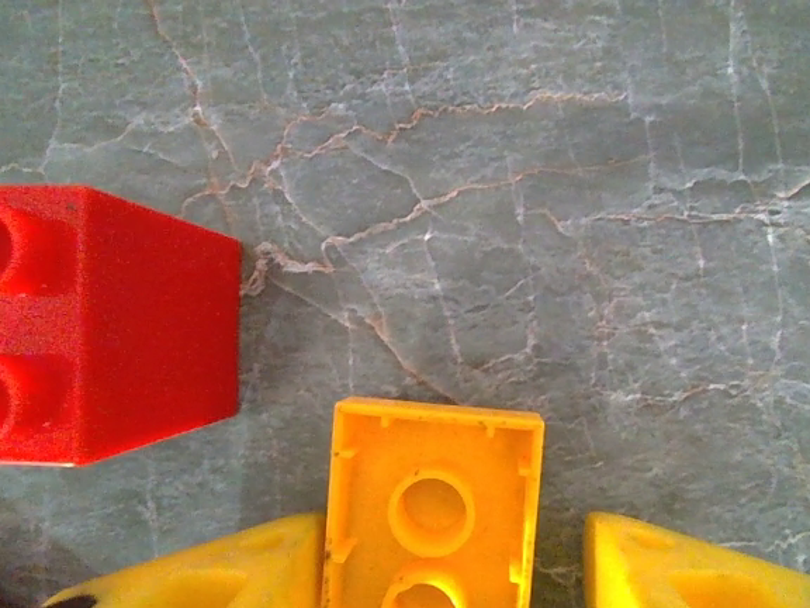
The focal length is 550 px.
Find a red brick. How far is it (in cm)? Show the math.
Pixel: (113, 324)
Edge pixels: (120, 199), (120, 452)
Size in the image = 452 - 199 = 253 px
Actual size: about 3.1 cm
Depth = focal length * actual size / size in the image = 550 * 3.1 / 253 = 6.7 cm
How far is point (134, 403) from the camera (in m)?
0.069
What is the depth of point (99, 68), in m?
0.100
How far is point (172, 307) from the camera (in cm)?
7.7
